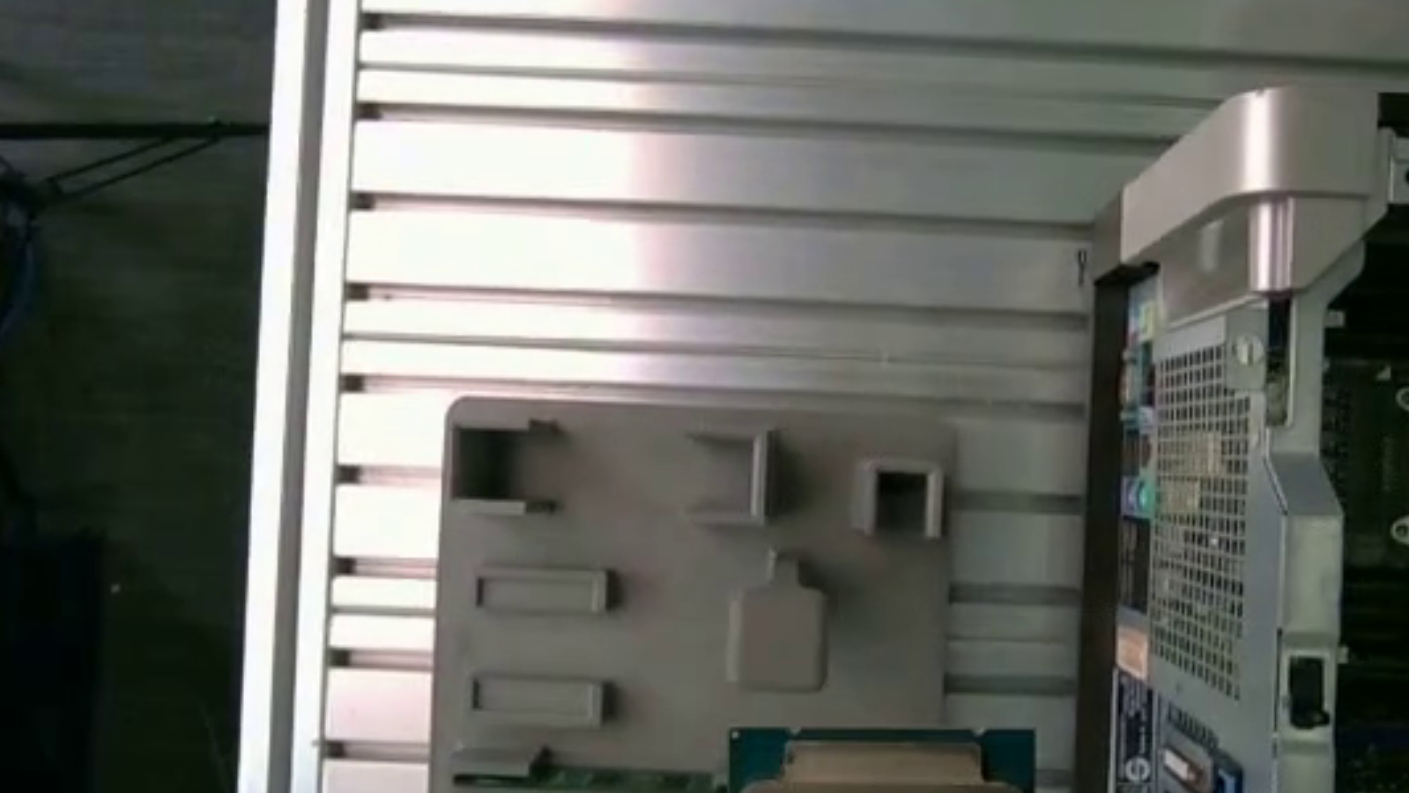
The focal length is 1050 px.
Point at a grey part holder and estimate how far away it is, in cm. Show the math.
Location: (672, 574)
Endpoints: (438, 638), (945, 659)
Size in pixels = √((945 − 438)² + (659 − 638)²) = 507 px
True size ≈ 21.7 cm
Distance = focal length × true size / size in pixels = 1050 × 21.7 / 507 = 44.9 cm
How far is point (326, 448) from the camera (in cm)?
45.6
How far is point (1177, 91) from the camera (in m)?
0.46
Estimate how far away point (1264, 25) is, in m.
0.46
